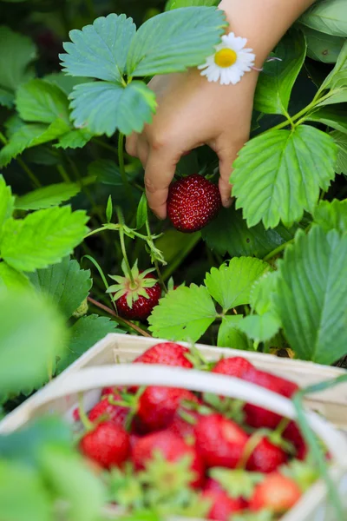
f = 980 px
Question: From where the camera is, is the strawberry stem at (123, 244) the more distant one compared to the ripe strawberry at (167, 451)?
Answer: Yep.

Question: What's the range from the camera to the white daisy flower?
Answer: 495 millimetres.

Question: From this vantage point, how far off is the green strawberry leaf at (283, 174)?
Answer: 501 millimetres.

